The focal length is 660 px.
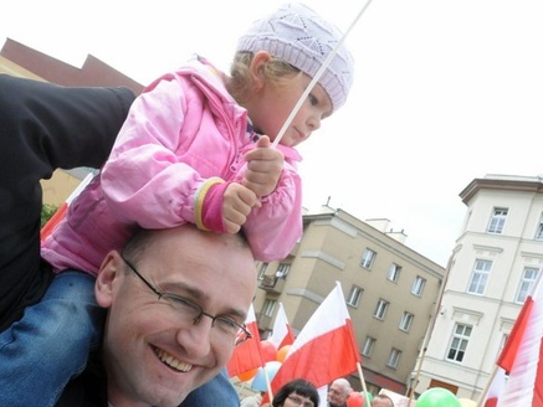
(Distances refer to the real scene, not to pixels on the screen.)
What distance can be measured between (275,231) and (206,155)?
27 centimetres

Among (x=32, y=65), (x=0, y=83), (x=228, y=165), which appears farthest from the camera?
(x=32, y=65)

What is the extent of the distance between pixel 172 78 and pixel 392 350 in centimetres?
4813

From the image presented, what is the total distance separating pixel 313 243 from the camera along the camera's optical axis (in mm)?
47606

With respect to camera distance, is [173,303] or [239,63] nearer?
[173,303]

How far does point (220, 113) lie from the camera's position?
178cm

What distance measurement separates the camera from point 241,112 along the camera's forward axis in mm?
1804

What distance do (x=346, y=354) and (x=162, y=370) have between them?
7577mm

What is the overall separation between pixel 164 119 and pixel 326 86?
19.9 inches

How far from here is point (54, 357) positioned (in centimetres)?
148

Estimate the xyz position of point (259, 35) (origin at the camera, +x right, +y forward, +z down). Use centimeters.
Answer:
(-3, 196, -49)

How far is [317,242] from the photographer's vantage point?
47.4 m

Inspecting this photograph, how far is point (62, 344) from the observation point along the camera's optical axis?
4.95ft

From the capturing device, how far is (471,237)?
123 ft

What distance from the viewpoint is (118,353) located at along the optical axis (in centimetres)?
161

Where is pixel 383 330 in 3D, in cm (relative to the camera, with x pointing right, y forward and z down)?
(813, 4723, 926)

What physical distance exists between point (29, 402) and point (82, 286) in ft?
1.07

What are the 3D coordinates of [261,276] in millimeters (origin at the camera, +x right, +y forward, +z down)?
(-754, 51423, 5678)

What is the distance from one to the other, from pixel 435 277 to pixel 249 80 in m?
51.9

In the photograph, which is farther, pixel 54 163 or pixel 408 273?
pixel 408 273

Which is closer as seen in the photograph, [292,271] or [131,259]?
[131,259]

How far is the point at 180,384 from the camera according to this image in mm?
1606

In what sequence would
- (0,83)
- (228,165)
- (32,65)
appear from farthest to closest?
1. (32,65)
2. (228,165)
3. (0,83)
